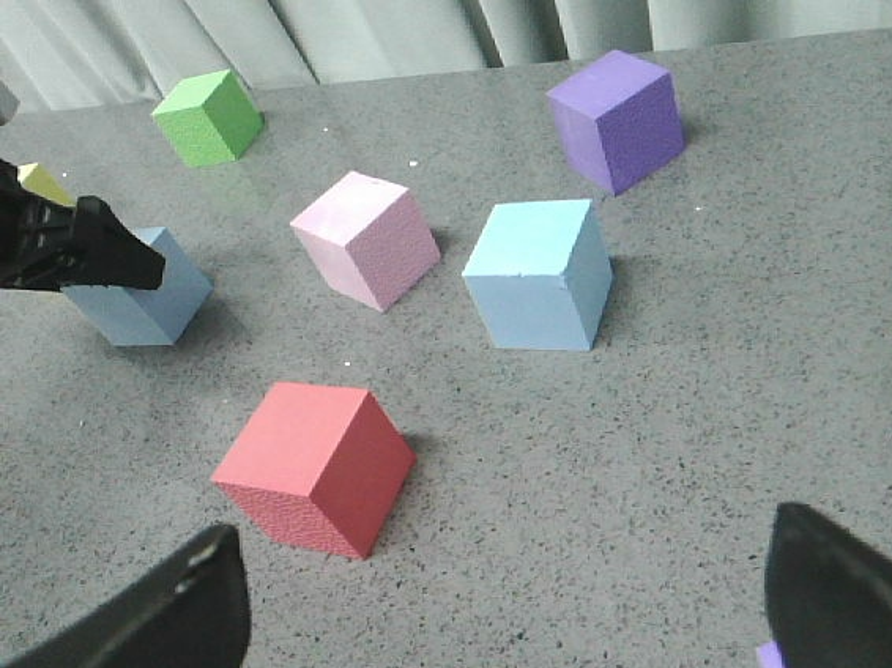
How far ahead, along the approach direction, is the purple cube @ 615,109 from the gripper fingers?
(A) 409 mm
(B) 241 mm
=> A
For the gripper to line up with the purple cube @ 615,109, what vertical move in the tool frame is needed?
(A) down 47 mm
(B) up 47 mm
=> B
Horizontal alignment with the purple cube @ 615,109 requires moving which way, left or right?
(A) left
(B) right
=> B
